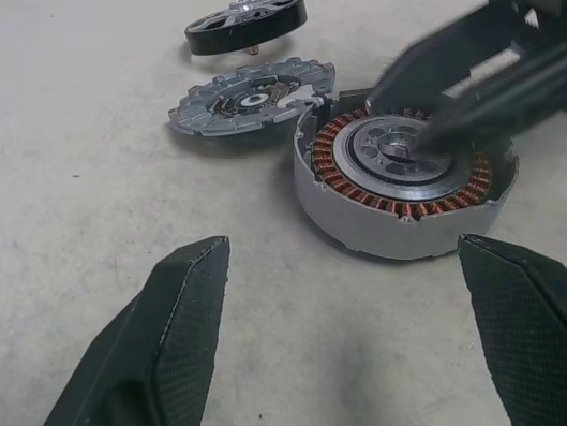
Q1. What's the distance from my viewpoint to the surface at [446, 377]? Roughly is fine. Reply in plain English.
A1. Looks like 5 in.

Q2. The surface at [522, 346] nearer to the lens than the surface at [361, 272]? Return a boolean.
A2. true

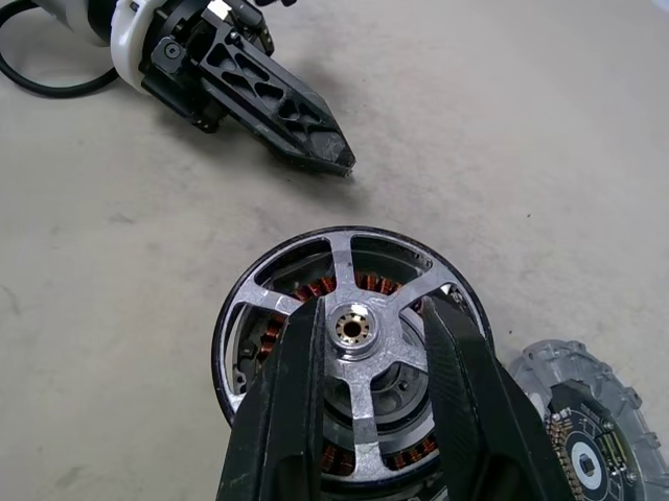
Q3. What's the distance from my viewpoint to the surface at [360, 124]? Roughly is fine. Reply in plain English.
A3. Looks like 10 in.

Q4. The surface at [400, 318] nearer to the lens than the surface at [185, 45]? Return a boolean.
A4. true

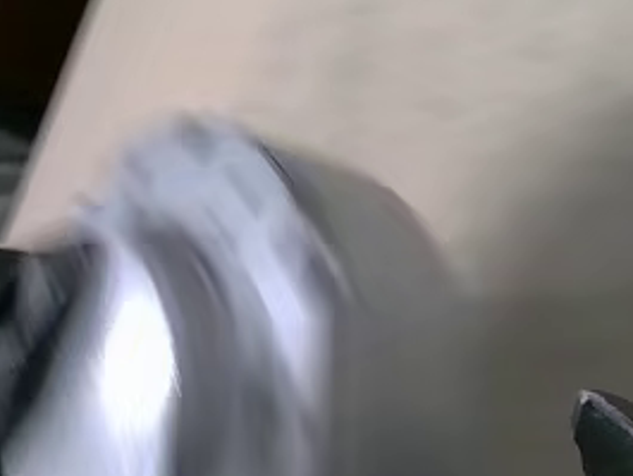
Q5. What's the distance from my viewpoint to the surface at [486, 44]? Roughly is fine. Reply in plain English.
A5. Looks like 9 in.

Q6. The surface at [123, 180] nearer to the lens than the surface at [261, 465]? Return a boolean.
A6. false

